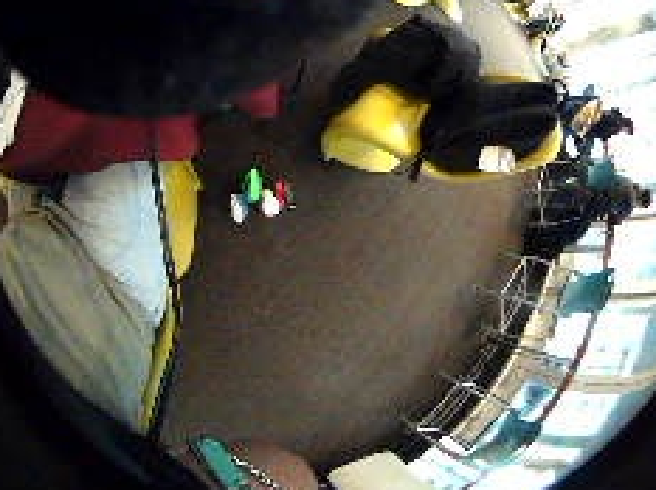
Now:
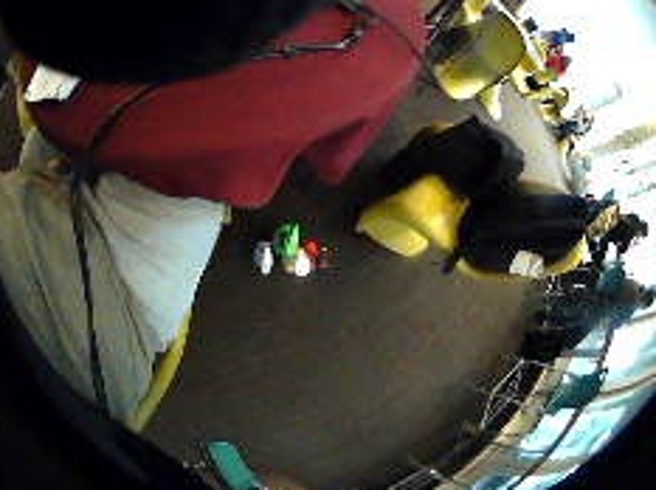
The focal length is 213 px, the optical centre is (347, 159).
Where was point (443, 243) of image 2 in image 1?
[406, 152]
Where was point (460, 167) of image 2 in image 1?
[408, 70]
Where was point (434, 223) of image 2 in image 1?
[393, 134]
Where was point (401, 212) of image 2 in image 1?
[353, 129]
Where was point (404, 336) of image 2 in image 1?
[398, 252]
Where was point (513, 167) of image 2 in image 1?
[466, 61]
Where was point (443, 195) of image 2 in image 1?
[396, 103]
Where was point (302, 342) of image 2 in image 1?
[302, 279]
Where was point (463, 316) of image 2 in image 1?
[454, 223]
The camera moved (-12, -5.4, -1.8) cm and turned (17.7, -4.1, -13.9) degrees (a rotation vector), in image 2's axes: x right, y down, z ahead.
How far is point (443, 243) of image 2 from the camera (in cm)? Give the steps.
In image 1: (406, 152)
Lens distortion: too large to triangulate
Estimated depth ≈ 63.6 cm
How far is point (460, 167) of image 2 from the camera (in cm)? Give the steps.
In image 1: (408, 70)
Lens distortion: too large to triangulate
Estimated depth ≈ 71.3 cm
